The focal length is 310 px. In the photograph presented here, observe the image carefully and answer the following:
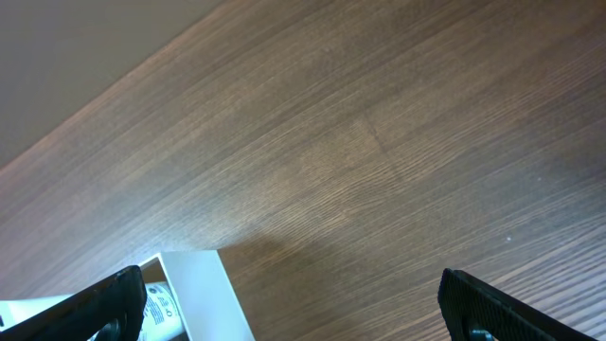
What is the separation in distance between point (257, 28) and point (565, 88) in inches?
15.06

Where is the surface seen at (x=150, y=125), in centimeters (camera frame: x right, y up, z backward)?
(-22.6, 6.6, -46.0)

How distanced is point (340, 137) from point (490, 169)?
0.164 meters

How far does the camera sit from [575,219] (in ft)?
0.953

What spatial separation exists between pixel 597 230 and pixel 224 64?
0.469 m

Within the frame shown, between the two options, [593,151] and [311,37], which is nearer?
[593,151]

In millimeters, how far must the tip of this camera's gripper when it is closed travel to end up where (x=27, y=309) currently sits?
199

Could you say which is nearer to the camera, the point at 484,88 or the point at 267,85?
the point at 484,88

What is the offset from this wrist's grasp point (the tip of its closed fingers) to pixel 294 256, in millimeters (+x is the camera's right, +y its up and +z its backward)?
(-6, -66, -262)

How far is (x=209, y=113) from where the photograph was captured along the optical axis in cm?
43.5

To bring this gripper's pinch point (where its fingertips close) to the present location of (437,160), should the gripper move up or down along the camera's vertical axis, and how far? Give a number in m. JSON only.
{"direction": "up", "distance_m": 0.045}

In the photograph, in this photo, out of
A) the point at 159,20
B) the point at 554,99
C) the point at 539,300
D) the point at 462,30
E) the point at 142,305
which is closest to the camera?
the point at 142,305

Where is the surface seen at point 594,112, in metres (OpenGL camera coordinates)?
(0.295, 0.057, -0.306)

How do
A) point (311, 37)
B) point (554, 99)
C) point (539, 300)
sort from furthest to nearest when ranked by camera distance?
point (311, 37) > point (554, 99) > point (539, 300)

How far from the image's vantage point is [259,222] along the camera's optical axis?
378mm

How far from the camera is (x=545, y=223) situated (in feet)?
0.972

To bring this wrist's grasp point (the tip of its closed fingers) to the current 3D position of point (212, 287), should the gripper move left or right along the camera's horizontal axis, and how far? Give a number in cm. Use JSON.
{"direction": "left", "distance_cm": 9.5}

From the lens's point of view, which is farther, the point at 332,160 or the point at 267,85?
the point at 267,85

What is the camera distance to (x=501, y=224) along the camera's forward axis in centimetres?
30.6

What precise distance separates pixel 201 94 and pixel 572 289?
0.481m

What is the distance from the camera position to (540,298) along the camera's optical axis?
0.933ft

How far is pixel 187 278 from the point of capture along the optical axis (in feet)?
0.997

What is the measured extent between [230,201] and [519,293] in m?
0.326

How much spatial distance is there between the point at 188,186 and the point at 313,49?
0.820ft

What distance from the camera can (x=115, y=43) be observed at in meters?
0.446

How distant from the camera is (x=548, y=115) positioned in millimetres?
316

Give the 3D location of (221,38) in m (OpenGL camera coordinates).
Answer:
(-0.119, 0.197, -0.460)
